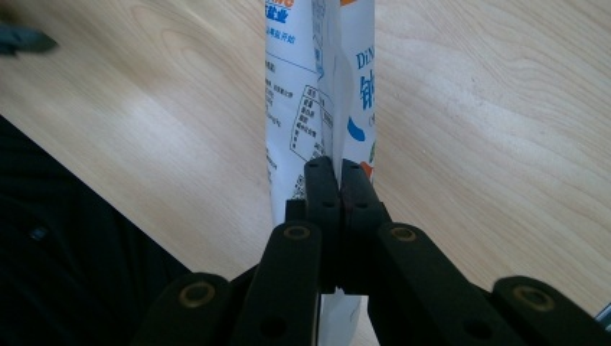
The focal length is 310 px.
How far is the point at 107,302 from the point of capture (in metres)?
0.318

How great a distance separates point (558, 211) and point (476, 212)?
0.060 m

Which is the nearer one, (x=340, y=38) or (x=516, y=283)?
(x=516, y=283)

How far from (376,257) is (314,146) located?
7.0 centimetres

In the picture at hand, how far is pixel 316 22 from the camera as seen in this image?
0.107 m

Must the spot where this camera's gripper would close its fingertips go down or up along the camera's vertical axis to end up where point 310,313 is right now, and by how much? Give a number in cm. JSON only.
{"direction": "down", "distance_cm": 1.6}

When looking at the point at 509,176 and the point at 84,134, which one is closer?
the point at 509,176

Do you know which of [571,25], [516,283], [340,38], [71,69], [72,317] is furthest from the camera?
[72,317]

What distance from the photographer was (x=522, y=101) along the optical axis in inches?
9.04

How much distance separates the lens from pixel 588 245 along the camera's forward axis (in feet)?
0.775

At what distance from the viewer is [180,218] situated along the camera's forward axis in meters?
0.256

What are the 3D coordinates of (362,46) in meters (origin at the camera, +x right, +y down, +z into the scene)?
(0.019, -0.043, 0.106)

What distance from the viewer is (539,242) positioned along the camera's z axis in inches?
9.38

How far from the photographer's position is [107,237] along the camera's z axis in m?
0.317

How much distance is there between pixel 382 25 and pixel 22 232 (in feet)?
1.201

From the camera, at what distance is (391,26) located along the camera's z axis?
23.1 centimetres

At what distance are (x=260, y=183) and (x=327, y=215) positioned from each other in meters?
0.173

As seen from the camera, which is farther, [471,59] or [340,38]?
[471,59]

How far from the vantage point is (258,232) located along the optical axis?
0.253m

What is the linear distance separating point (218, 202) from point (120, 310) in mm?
183

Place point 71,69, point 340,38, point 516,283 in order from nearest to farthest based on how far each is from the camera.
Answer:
point 516,283 < point 340,38 < point 71,69

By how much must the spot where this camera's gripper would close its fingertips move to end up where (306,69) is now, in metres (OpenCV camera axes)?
(-0.008, -0.046, 0.009)

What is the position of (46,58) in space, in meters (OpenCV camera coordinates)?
(-0.209, -0.093, 0.252)

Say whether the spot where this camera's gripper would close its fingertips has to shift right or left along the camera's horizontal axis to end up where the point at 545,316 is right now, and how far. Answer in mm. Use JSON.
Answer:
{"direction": "right", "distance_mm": 31}

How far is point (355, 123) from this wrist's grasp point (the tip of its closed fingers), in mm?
28

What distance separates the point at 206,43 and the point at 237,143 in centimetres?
8.0

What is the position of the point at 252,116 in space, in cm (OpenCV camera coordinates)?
(-4.1, -4.4, 24.4)
